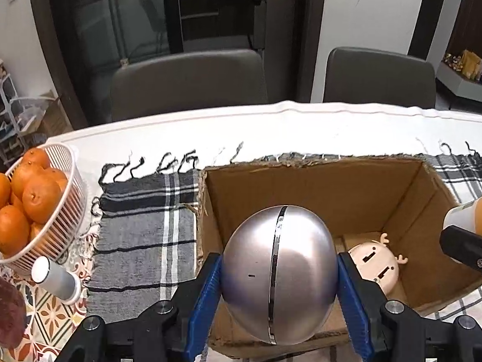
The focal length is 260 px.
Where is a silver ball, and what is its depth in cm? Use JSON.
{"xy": [280, 276], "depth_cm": 9.7}
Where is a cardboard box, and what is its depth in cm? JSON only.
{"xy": [363, 197], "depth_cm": 27.6}
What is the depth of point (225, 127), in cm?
48.9
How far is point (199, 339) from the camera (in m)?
0.074
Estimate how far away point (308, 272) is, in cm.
9.8
